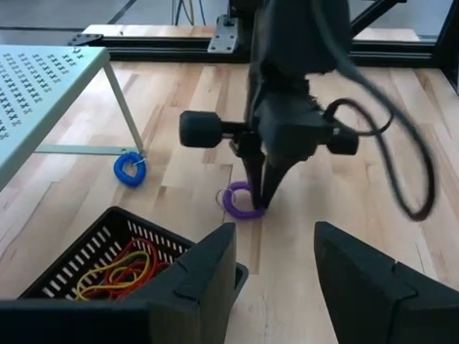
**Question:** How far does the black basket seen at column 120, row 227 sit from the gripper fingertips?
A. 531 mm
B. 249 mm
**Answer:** B

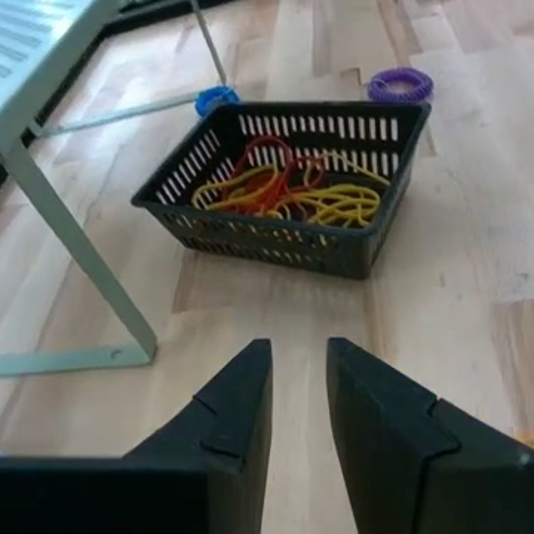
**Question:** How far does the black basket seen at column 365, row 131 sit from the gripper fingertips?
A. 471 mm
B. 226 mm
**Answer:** B

